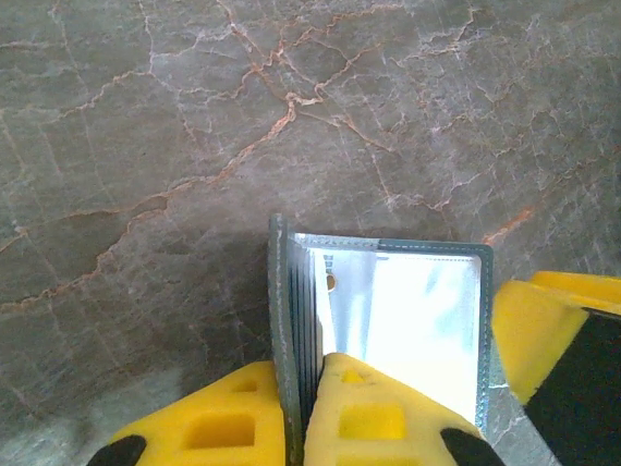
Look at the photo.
pixel 96,63 distance from lens: 11.4 cm.
the card holder at 404,308 distance from lens: 16.2 cm.
pixel 615,121 distance from lens: 25.1 cm.
pixel 509,213 distance from lens: 20.2 cm.
pixel 280,52 distance from lens: 14.2 cm.
